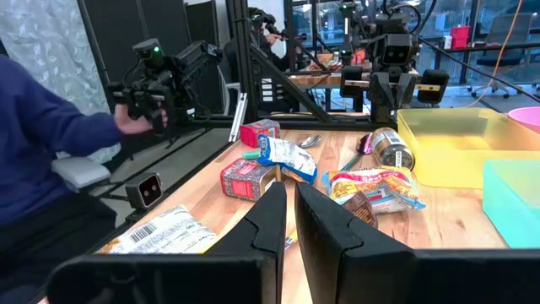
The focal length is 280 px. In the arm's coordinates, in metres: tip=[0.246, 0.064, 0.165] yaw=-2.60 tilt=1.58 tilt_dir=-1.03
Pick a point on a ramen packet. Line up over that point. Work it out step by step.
Ramen packet: at (385, 182)
Going straight down, the gripper lands: below the picture
Error right in the picture ≈ 0.126 m
Error up in the picture ≈ 0.225 m
Picture right, in the arm's axes = (cos(yaw), sin(yaw)) = (cos(-2.60), sin(-2.60)) = (-0.857, -0.516)
Picture up, in the arm's axes = (-sin(yaw), cos(yaw)) = (0.516, -0.857)
Move = error right × picture right + error up × picture up = 0.126 × (-0.857, -0.516) + 0.225 × (0.516, -0.857) = (0.008, -0.258) m
Goal = tip + move = (0.246, 0.064) + (0.008, -0.258) = (0.254, -0.194) m
Length of the move = √(0.008² + (-0.258)²) = 0.258 m
Lined up before moving (within 0.02 m)? 0.258 ≥ 0.02, so no
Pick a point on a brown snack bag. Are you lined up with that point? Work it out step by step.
Brown snack bag: at (357, 205)
Going straight down, the gripper lands: below the picture
Error right in the picture ≈ 0.076 m
Error up in the picture ≈ 0.179 m
Picture right, in the arm's axes = (cos(yaw), sin(yaw)) = (cos(-2.60), sin(-2.60)) = (-0.857, -0.516)
Picture up, in the arm's axes = (-sin(yaw), cos(yaw)) = (0.516, -0.857)
Move = error right × picture right + error up × picture up = 0.076 × (-0.857, -0.516) + 0.179 × (0.516, -0.857) = (0.027, -0.193) m
Goal = tip + move = (0.246, 0.064) + (0.027, -0.193) = (0.273, -0.129) m
Length of the move = √(0.027² + (-0.193)²) = 0.195 m
Lined up (within 0.02 m)? 0.195 ≥ 0.02, so no
